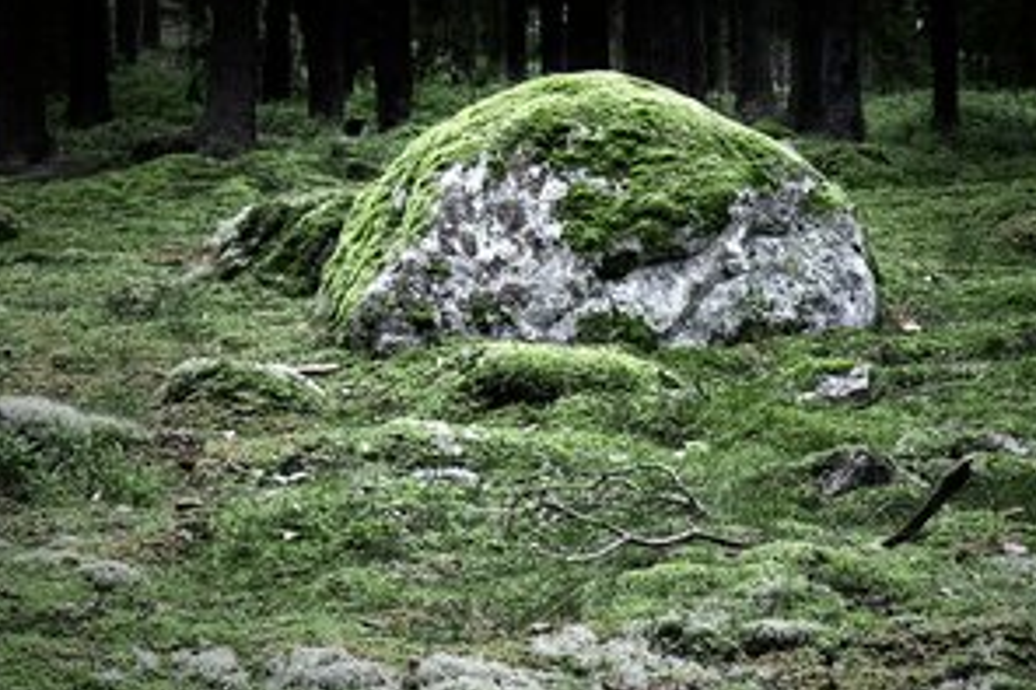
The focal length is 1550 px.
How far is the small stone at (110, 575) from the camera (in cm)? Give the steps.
Edge pixels: (78, 574), (142, 574)
Physical size ~ 28.1 cm
Apparent size = 142 - 78 = 64 px
Distance from the camera = focal length * physical size / apparent size = 1550 * 28.1 / 64 = 680.5 cm
